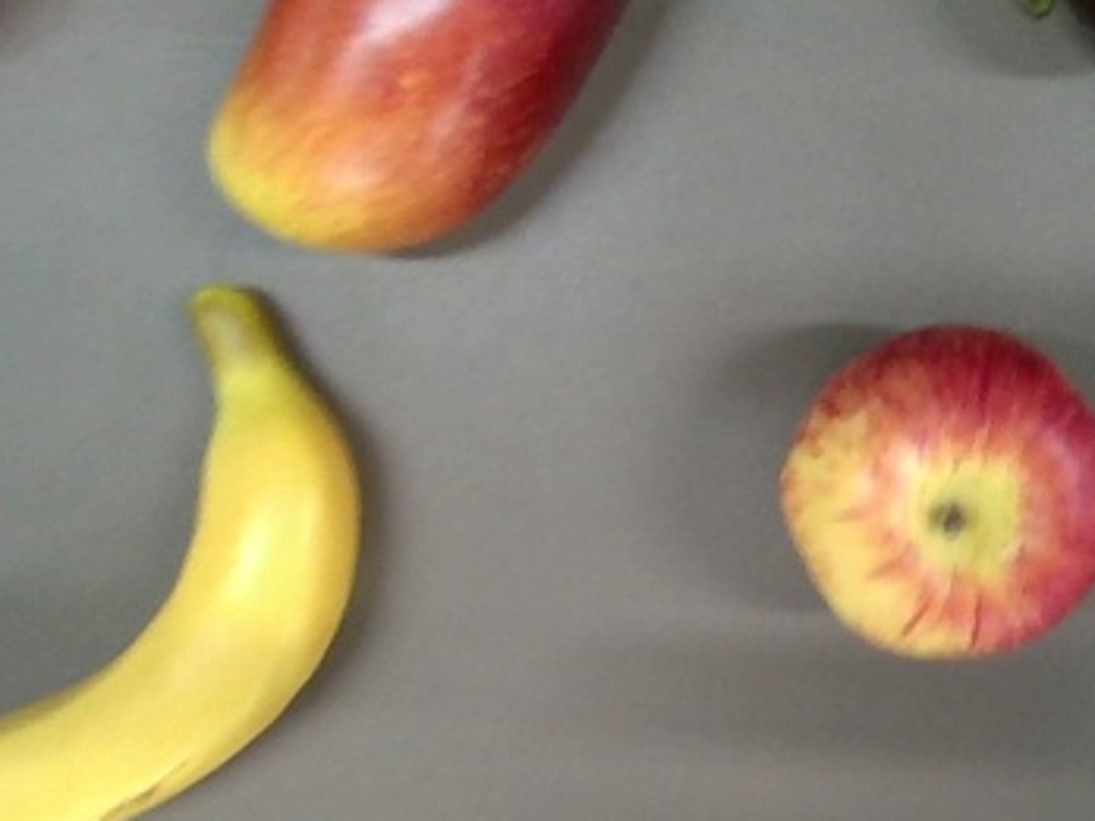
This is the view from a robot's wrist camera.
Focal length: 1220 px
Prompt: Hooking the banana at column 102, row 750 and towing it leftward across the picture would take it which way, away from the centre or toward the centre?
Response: away from the centre

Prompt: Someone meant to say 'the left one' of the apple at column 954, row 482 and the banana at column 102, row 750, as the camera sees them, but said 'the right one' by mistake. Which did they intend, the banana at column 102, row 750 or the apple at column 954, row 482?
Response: the banana

